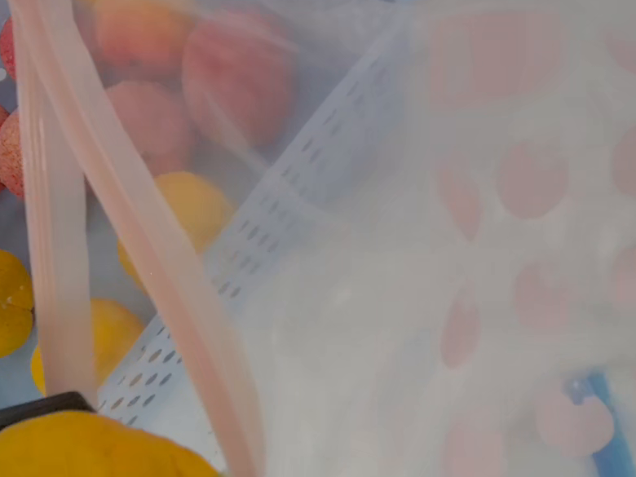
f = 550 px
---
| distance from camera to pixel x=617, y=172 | 27 cm |
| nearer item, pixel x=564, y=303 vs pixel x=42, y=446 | pixel x=42, y=446 |
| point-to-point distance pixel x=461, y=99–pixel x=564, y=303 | 11 cm |
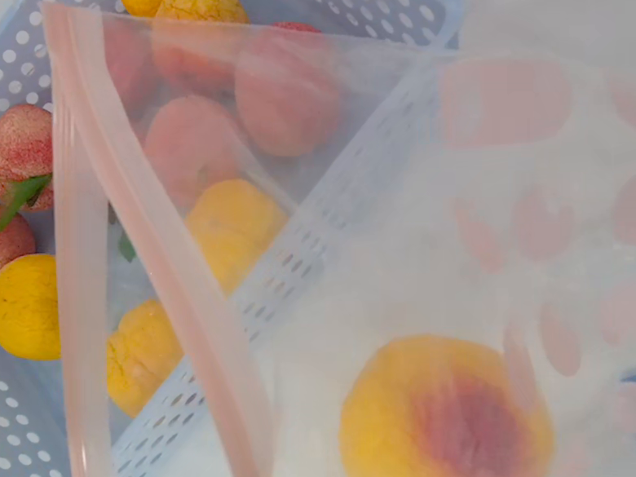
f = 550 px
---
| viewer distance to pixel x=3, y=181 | 34 cm |
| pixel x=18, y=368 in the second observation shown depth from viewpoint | 36 cm |
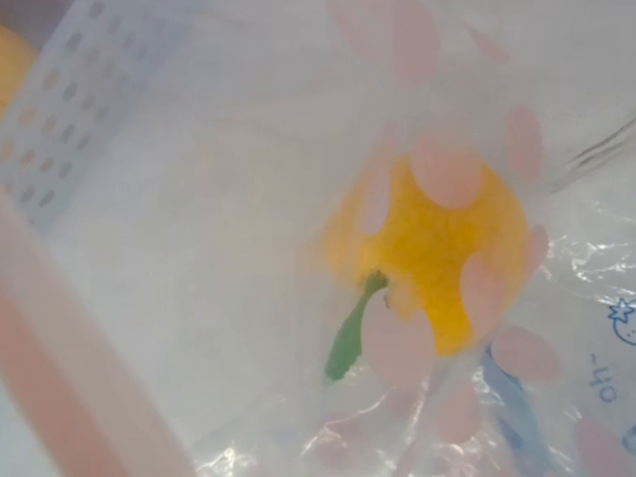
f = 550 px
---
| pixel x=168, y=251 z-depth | 25 cm |
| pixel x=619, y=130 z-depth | 24 cm |
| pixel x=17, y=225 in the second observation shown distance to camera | 35 cm |
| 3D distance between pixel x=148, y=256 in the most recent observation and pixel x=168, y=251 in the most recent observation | 1 cm |
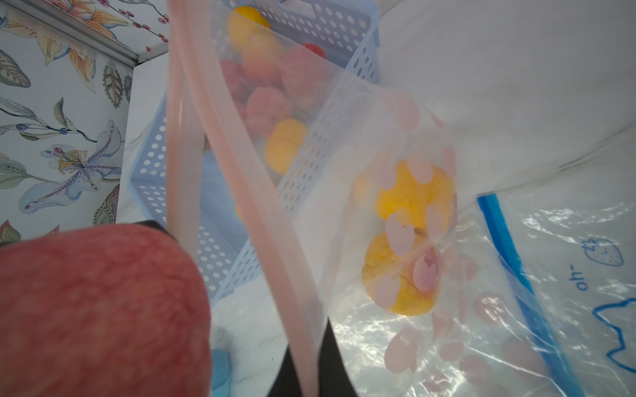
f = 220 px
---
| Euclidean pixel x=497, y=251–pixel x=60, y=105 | 80 cm |
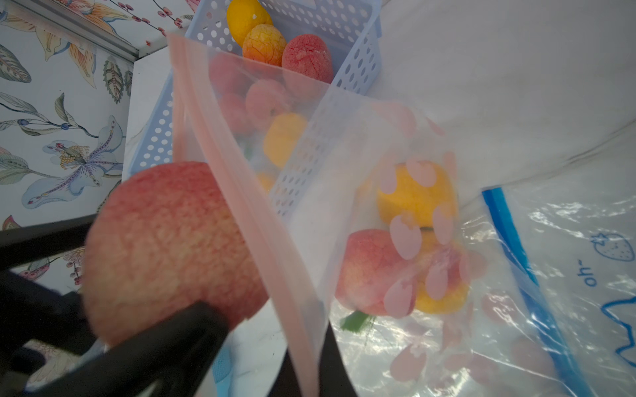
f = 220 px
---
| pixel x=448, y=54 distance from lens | 23 cm |
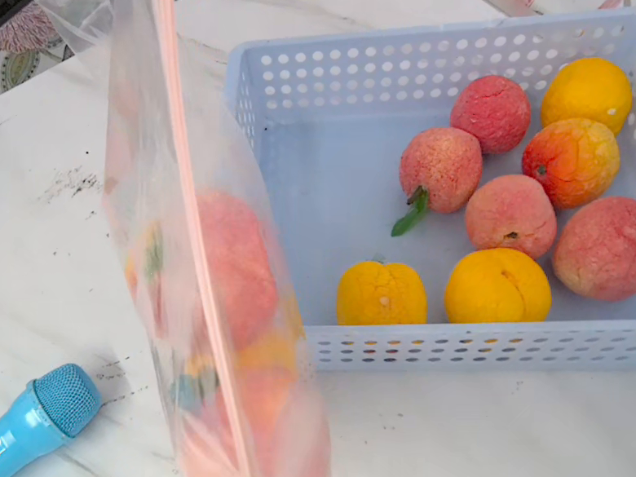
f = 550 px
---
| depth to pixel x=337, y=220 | 46 cm |
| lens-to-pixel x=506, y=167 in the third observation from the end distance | 21 cm |
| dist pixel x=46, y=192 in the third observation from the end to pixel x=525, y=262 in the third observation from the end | 79 cm |
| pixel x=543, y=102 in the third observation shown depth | 25 cm |
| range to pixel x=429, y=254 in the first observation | 29 cm |
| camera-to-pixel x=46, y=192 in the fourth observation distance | 47 cm |
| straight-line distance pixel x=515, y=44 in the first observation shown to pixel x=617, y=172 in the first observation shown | 8 cm |
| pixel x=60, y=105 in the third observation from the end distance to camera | 48 cm |
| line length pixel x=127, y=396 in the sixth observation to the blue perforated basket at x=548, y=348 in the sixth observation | 29 cm |
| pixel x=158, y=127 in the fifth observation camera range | 34 cm |
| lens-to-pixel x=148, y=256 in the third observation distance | 25 cm |
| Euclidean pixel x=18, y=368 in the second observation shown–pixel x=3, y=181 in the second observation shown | 12 cm |
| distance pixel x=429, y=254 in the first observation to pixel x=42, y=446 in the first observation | 22 cm |
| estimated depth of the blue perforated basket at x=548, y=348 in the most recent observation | 35 cm |
